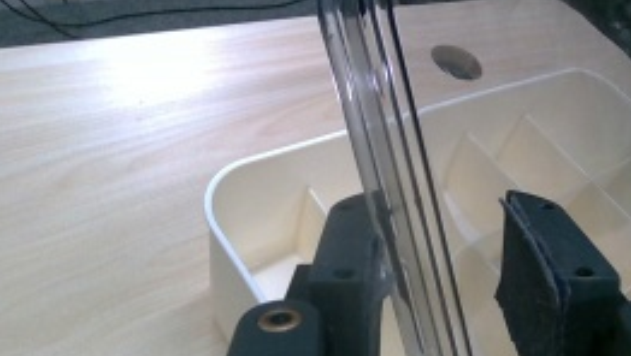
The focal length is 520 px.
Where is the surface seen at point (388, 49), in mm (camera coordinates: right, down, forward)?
(12, -20, 83)

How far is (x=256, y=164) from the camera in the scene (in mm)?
224

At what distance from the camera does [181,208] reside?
0.30 metres

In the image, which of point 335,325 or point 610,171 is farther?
point 610,171

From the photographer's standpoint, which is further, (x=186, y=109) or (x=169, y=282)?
(x=186, y=109)

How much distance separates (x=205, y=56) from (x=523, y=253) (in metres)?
0.34

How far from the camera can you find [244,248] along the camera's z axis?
0.26 m

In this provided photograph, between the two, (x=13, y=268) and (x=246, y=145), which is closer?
(x=13, y=268)

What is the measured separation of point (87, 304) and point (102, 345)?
22 mm

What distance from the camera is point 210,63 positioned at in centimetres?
38.1

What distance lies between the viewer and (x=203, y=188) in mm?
307

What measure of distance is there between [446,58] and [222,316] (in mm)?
162

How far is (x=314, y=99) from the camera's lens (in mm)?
381

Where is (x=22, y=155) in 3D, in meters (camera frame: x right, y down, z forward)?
(-0.152, -0.011, 0.299)

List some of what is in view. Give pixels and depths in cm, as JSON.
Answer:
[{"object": "box", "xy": [244, 203], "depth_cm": 23.7}, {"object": "lid", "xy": [605, 95], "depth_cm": 18.4}]

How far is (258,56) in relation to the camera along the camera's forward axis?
0.40 meters

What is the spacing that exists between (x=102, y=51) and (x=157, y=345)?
0.687ft

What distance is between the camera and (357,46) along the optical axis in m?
0.08
